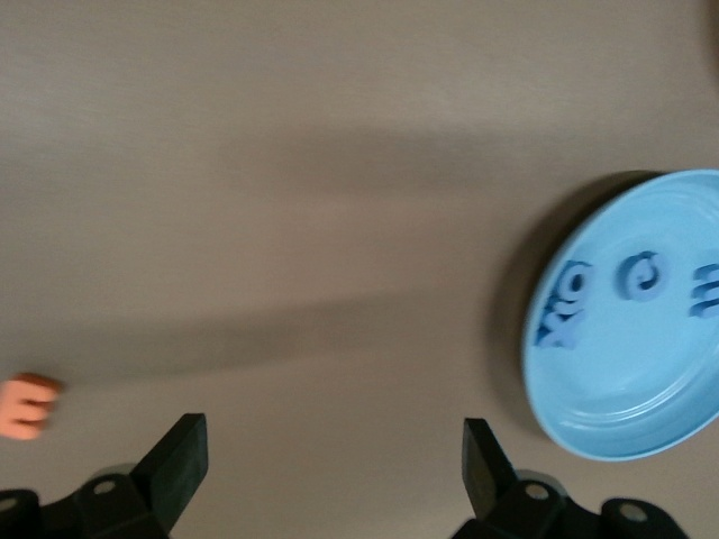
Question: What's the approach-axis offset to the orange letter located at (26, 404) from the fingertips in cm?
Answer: 4.8

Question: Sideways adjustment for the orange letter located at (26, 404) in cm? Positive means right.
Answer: -15.6

